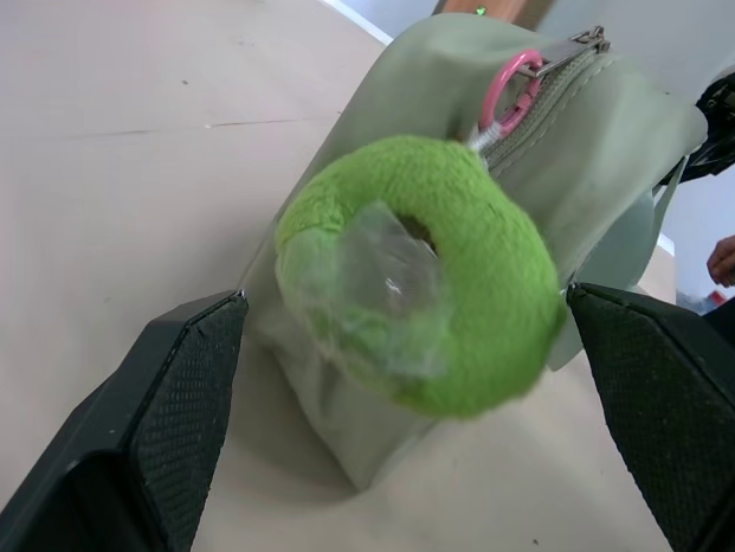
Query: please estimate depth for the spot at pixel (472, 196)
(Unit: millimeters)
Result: Approximately 96 millimeters.
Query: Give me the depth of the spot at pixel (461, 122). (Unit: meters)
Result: That's 0.13 meters.
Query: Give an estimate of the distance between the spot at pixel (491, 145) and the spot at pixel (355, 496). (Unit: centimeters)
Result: Best guess: 14 centimeters.
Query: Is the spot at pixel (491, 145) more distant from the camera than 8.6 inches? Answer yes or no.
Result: No.
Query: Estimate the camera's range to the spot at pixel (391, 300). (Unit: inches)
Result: It's 4 inches away.
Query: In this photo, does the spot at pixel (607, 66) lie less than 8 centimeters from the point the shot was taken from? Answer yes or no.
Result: No.
